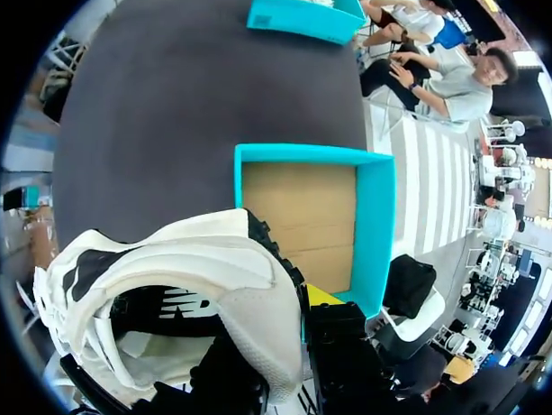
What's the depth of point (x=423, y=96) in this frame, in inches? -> 25.7 in
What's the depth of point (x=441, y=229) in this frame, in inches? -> 67.0 in
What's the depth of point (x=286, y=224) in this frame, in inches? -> 16.7 in
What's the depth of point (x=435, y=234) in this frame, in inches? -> 65.8 in
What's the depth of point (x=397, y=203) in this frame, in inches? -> 57.4 in
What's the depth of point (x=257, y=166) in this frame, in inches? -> 15.7 in
